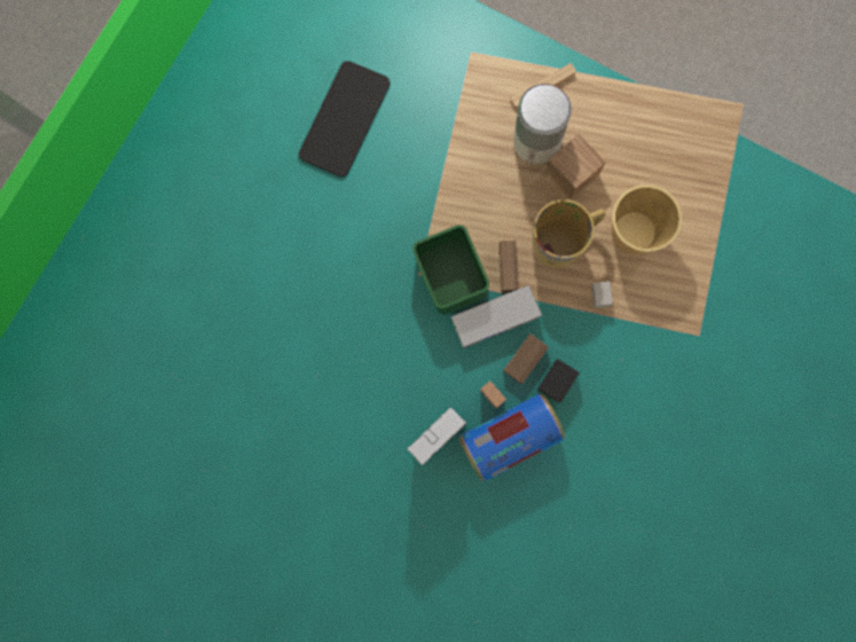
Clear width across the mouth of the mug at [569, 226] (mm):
70
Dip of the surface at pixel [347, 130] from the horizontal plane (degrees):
0
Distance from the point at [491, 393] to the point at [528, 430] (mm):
65
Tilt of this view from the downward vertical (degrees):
8
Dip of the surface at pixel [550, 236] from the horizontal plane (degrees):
0
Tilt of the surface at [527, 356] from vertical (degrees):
90
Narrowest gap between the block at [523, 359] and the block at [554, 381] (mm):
18
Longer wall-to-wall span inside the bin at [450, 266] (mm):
87
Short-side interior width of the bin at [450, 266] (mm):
69
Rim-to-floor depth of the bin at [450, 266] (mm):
60
